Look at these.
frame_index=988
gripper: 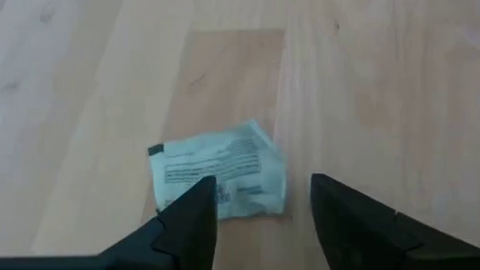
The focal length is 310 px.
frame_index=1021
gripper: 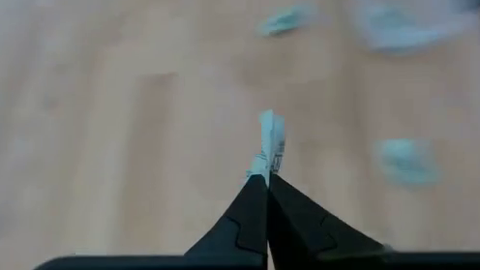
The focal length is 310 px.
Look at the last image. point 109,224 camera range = 295 millimeters
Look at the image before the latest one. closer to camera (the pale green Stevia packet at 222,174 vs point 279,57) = the pale green Stevia packet at 222,174
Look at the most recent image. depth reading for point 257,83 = 346 millimeters
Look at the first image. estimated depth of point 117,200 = 123 millimeters
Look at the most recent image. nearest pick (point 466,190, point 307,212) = point 307,212
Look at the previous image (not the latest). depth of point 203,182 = 99 millimeters
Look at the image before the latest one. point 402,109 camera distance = 112 millimeters
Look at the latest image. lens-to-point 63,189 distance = 314 millimeters
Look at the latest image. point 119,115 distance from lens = 344 millimeters
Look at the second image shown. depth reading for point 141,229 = 291 millimeters
